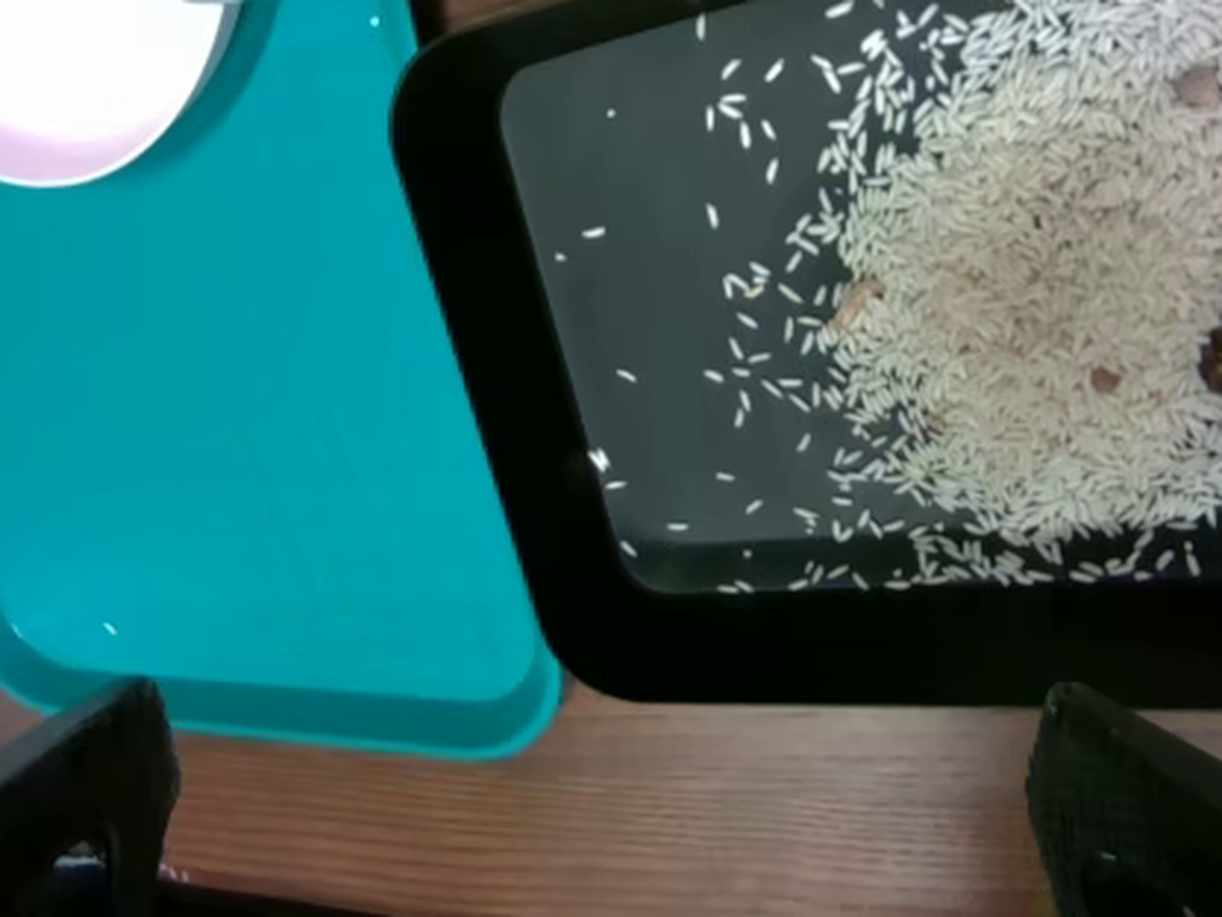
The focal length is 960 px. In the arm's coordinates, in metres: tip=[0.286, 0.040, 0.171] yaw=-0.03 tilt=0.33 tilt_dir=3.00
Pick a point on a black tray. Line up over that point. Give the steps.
Black tray: pixel (550, 127)
Spot straight below the gripper: (818, 274)
Error right in the image ≈ -0.075 m
Error up in the image ≈ 0.034 m
Image right, in the arm's axes = (cos(yaw), sin(yaw)) = (cos(-0.03), sin(-0.03)) = (1.000, -0.030)
Image up, in the arm's axes = (-sin(yaw), cos(yaw)) = (0.030, 1.000)
Move = error right × image right + error up × image up = -0.075 × (1.000, -0.030) + 0.034 × (0.030, 1.000) = (-0.074, 0.036) m
Target = tip + move = (0.286, 0.040) + (-0.074, 0.036) = (0.212, 0.076) m
Length of the move = √((-0.074)² + 0.036²) = 0.082 m
Lined up already (within 0.02 m)? 0.082 ≥ 0.02, so no
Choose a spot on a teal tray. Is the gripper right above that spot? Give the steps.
Teal tray: pixel (139, 348)
Spot straight below the gripper: (818, 274)
Error right in the image ≈ -0.239 m
Error up in the image ≈ -0.052 m
Image right, in the arm's axes = (cos(yaw), sin(yaw)) = (cos(-0.03), sin(-0.03)) = (1.000, -0.030)
Image up, in the arm's axes = (-sin(yaw), cos(yaw)) = (0.030, 1.000)
Move = error right × image right + error up × image up = -0.239 × (1.000, -0.030) + (-0.052) × (0.030, 1.000) = (-0.241, -0.045) m
Target = tip + move = (0.286, 0.040) + (-0.241, -0.045) = (0.045, -0.005) m
Length of the move = √((-0.241)² + (-0.045)²) = 0.245 m
Lined up (within 0.02 m)? 0.245 ≥ 0.02, so no
